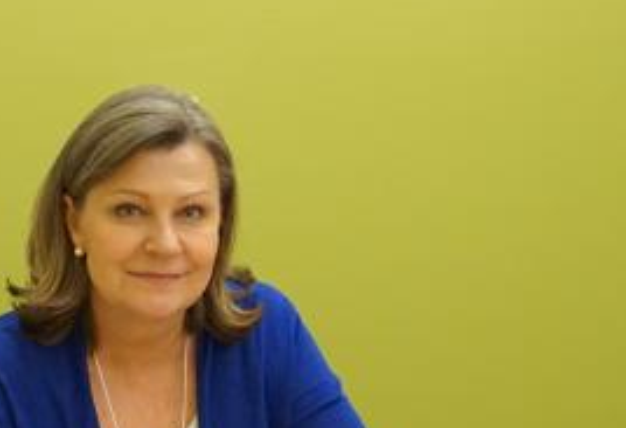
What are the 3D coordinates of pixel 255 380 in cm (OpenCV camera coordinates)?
(-7, 22, 204)

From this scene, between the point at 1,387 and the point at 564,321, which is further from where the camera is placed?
the point at 564,321

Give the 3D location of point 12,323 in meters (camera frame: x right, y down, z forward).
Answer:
(-0.39, 0.14, 2.00)

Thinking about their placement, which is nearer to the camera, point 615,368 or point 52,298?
point 52,298

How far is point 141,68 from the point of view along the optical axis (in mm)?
2629

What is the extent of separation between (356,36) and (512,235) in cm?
52

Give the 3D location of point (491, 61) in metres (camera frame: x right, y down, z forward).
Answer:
(0.33, -0.28, 2.99)

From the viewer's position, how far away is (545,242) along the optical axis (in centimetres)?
311

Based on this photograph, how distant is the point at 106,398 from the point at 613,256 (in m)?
1.48

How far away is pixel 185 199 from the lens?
196cm

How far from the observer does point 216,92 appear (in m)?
2.71

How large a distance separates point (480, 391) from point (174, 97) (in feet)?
4.21

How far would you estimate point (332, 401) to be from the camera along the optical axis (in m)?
2.05

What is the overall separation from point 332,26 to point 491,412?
831 millimetres

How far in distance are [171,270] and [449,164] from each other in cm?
114

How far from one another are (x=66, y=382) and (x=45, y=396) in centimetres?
3

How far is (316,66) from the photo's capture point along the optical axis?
2.80m

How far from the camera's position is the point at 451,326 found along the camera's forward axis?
3021mm

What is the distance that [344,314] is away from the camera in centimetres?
290

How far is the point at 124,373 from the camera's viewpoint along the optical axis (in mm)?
2017

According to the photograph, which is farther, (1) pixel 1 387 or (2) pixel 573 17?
(2) pixel 573 17
